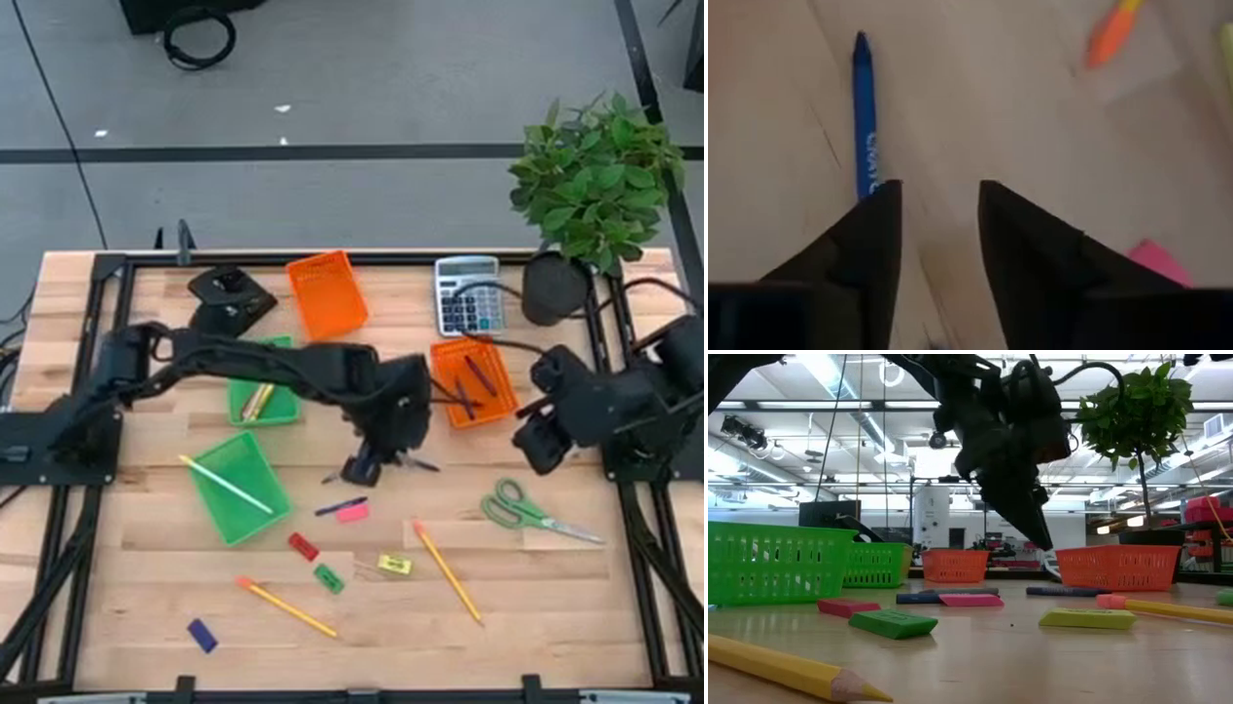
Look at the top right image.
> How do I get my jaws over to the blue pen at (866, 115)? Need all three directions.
left: 26 mm, up: 7 mm and forward: 52 mm
